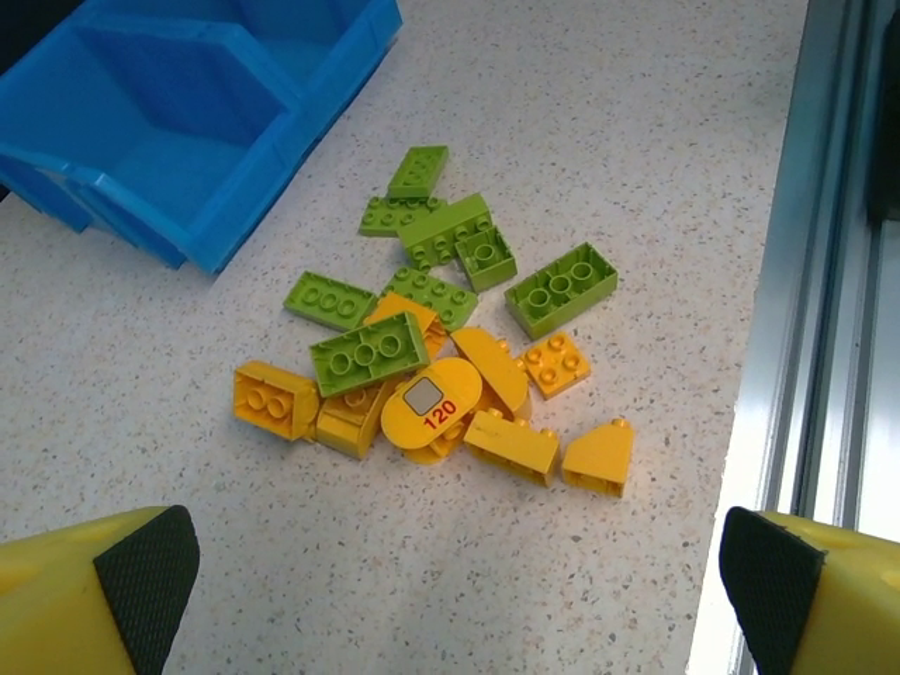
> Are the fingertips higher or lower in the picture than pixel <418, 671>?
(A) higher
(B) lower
(A)
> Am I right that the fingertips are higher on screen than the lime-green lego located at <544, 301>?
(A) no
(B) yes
(A)
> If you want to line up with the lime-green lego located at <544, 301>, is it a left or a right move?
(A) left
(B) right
(B)
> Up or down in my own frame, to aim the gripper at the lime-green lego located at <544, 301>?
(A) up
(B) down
(B)
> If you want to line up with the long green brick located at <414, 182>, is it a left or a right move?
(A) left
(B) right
(A)
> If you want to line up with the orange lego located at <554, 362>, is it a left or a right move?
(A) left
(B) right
(B)
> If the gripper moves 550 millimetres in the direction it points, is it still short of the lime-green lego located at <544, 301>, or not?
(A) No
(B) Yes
(A)
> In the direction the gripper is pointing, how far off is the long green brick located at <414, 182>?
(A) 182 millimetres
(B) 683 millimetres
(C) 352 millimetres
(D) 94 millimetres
(C)
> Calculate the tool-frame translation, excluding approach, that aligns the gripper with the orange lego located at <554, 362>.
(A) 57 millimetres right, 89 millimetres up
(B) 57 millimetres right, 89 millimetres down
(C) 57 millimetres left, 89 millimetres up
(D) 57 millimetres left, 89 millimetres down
(B)
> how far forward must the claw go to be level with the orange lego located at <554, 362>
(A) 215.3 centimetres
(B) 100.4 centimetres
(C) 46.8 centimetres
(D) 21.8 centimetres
(D)
